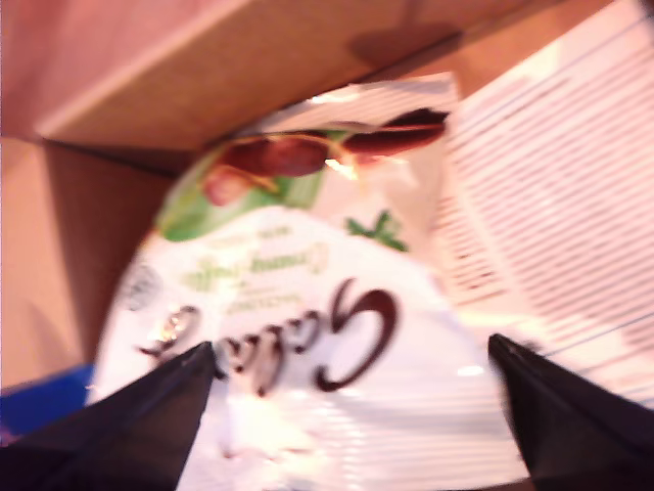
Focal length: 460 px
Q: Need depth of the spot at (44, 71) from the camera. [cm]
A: Around 26.4 cm
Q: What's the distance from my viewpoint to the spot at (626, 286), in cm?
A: Around 13.8 cm
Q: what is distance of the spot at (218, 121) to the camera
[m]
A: Around 0.177 m
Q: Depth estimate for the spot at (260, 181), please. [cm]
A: Around 14.8 cm
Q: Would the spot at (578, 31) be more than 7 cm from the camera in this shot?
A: Yes
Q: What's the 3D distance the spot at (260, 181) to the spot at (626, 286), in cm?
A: Around 11.6 cm
